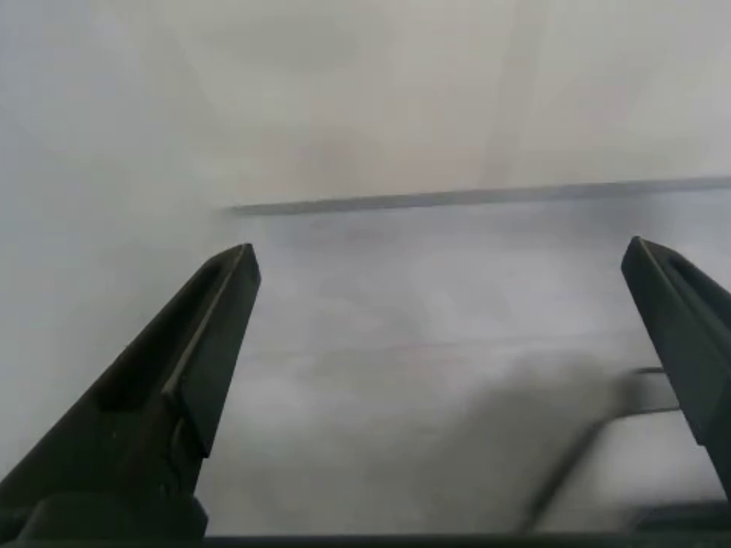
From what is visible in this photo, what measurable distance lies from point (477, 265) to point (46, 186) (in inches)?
22.18

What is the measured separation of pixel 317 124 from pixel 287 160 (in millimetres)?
78

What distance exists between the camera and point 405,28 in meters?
0.475

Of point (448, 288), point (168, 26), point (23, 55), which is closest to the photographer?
point (23, 55)

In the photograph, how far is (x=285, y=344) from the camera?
30.22 inches

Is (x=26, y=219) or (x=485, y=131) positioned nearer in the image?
(x=26, y=219)

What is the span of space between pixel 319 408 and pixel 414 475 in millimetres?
167

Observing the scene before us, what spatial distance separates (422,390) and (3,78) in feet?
1.883

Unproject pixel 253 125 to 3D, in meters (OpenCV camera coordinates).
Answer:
(-0.129, -0.173, 0.592)

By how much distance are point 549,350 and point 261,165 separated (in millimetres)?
482

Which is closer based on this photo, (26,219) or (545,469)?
(26,219)

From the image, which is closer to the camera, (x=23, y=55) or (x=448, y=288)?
(x=23, y=55)

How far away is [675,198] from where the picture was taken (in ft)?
2.595

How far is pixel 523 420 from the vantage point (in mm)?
684

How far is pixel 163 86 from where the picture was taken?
583 mm

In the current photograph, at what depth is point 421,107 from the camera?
563 mm

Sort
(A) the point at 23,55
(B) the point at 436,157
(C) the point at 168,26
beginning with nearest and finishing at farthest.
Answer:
(A) the point at 23,55, (C) the point at 168,26, (B) the point at 436,157

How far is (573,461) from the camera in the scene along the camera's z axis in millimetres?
667

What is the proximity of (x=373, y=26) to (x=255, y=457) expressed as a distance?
0.577m

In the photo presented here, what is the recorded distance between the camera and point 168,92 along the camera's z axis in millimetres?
585

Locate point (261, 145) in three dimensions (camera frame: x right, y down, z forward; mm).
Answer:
(-126, -157, 619)

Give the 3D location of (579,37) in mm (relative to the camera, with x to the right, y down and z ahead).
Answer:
(214, -238, 480)

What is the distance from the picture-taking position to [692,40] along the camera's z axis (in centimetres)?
48.2
